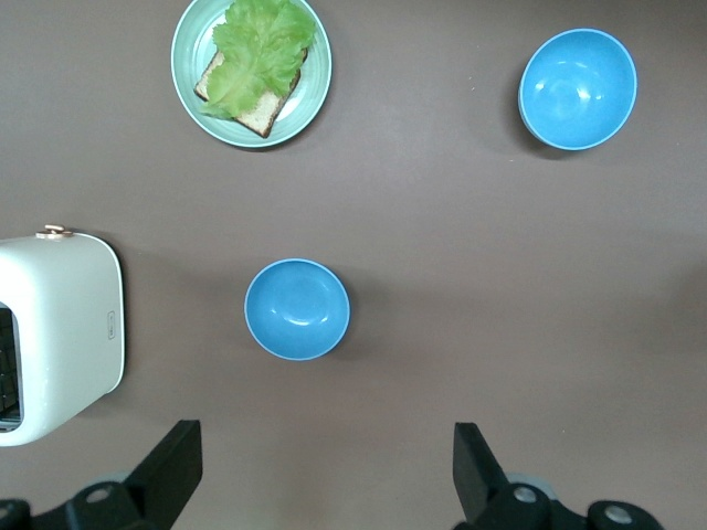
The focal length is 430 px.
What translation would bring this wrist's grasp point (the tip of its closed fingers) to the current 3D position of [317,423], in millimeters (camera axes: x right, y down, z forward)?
(-48, 164, 465)

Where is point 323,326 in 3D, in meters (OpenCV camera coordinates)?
(-0.046, 0.077, 0.586)

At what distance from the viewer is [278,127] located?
1.788ft

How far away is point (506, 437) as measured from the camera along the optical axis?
62.3cm

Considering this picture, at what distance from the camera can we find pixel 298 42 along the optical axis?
510mm

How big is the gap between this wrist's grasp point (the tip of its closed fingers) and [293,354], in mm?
406

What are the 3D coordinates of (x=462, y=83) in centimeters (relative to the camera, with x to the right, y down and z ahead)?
(13.3, -23.5, 53.7)

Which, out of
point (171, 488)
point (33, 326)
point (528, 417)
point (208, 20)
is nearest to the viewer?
point (171, 488)

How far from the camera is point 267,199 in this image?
0.573 m

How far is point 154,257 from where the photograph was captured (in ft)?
1.944

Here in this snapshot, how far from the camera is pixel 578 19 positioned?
519 mm

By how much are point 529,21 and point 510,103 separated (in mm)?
97

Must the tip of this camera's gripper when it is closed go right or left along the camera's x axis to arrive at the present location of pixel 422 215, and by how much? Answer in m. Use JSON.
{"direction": "right", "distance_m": 0.097}

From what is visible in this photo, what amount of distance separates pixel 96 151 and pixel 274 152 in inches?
9.47

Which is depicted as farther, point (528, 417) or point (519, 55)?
point (528, 417)

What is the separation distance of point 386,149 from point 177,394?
46.2 cm

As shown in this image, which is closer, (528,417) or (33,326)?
(33,326)

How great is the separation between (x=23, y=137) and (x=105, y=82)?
13.7 cm

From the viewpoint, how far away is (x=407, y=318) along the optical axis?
1.954ft

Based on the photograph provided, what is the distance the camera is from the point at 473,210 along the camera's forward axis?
1.855 feet

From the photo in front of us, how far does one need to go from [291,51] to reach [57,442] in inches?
26.13

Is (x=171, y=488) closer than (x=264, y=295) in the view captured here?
Yes

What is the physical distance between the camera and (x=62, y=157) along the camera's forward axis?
571 mm

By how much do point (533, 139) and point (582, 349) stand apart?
0.297 metres

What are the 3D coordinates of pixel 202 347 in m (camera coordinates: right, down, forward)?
(-0.222, 0.111, 0.614)

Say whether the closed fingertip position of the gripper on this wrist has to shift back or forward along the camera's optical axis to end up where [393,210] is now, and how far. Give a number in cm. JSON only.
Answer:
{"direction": "forward", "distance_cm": 40.5}

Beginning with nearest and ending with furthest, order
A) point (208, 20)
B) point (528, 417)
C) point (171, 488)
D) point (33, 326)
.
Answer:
point (171, 488)
point (33, 326)
point (208, 20)
point (528, 417)
